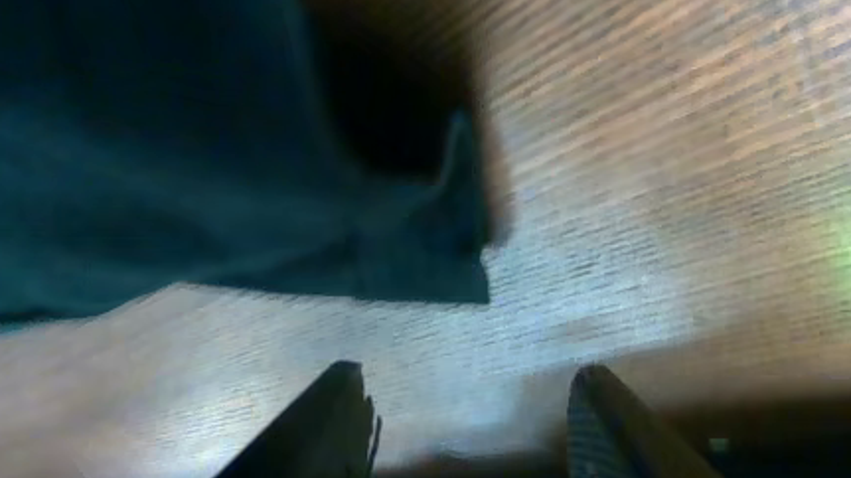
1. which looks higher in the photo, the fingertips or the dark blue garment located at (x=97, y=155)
the dark blue garment located at (x=97, y=155)
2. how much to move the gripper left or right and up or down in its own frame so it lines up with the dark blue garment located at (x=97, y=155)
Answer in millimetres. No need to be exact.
left 56mm, up 32mm
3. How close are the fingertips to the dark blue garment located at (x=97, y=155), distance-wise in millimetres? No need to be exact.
about 66mm
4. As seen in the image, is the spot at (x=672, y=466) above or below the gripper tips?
below
